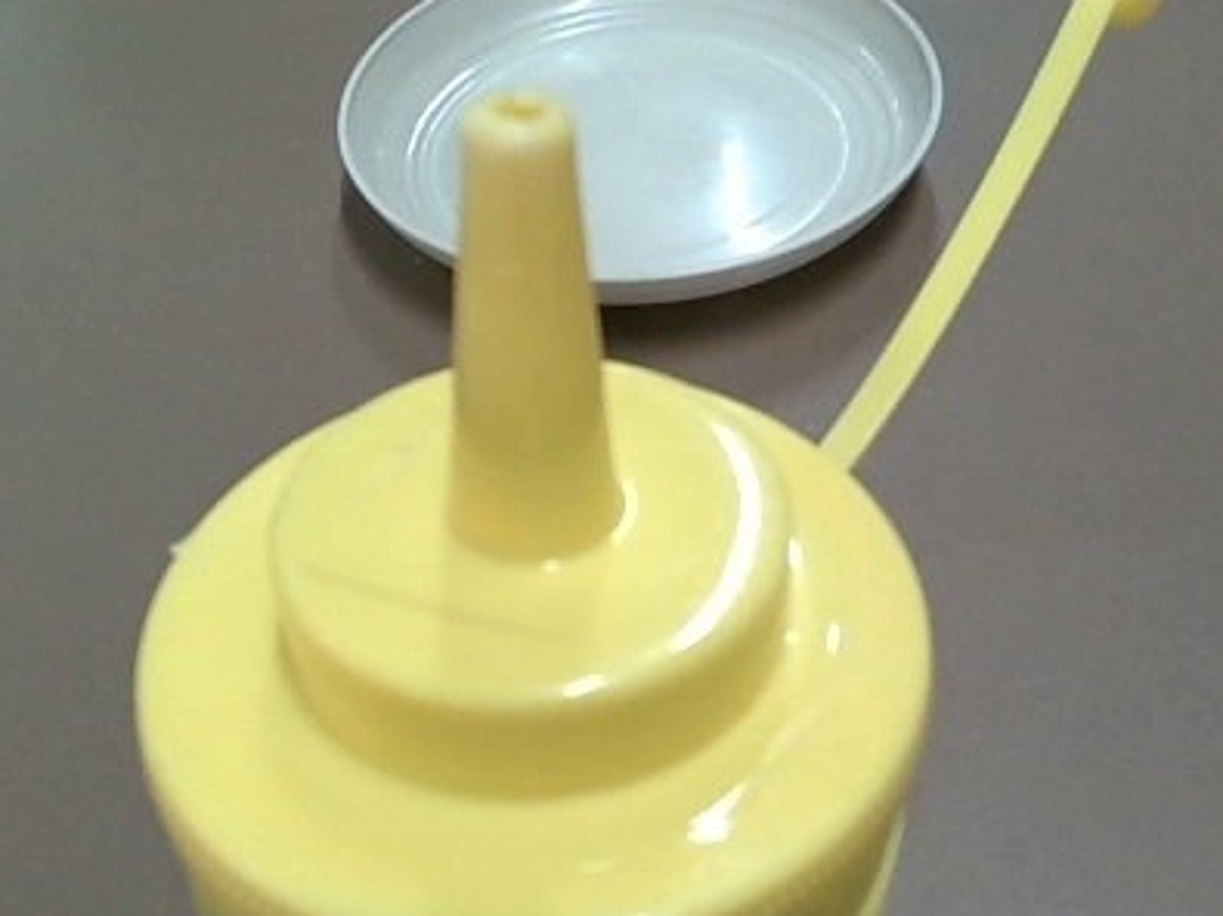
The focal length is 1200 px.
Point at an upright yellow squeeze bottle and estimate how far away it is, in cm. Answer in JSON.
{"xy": [543, 713], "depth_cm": 7.3}
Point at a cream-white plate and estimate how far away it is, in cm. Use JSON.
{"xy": [639, 109], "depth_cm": 42.0}
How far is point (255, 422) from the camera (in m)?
0.345
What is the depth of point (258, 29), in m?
0.477
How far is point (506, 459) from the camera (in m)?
0.078
